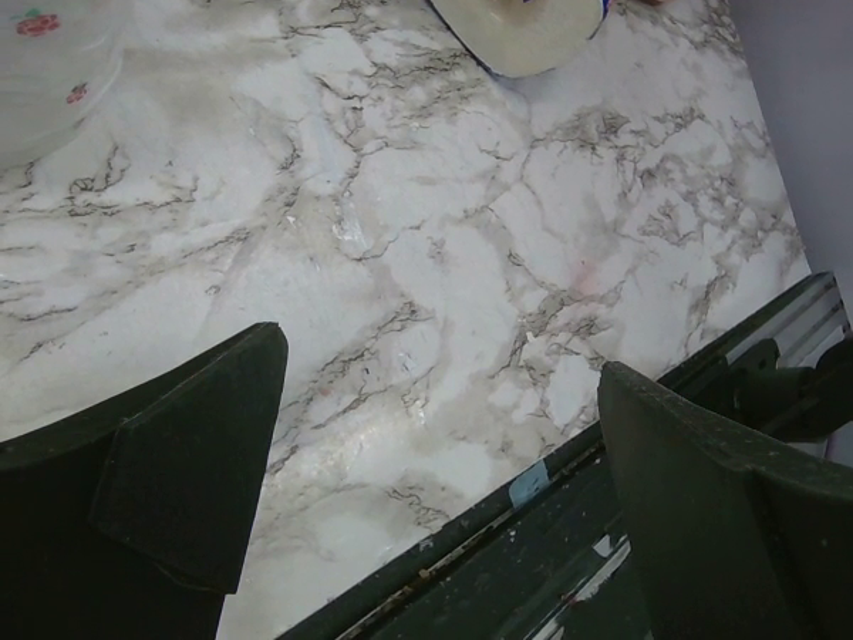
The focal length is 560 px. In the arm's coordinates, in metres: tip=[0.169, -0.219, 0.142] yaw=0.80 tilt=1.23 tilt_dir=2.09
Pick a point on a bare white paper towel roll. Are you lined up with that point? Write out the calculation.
Bare white paper towel roll: pixel (522, 13)
Where the gripper would land if lowered vertically: (268, 407)
Offset right in the image: about 0.113 m
Offset up in the image: about 0.234 m
Image right, in the arm's axes = (cos(yaw), sin(yaw)) = (cos(0.80), sin(0.80)) = (0.697, 0.717)
Image up, in the arm's axes = (-sin(yaw), cos(yaw)) = (-0.717, 0.697)
Move = offset right * image right + offset up * image up = 0.113 * (0.697, 0.717) + 0.234 * (-0.717, 0.697) = (-0.089, 0.244) m
Goal = tip + move = (0.169, -0.219) + (-0.089, 0.244) = (0.080, 0.025) m
Distance to move = sqrt((-0.089)^2 + 0.244^2) = 0.260 m
Lined up (within 0.02 m)? 0.260 >= 0.02, so no
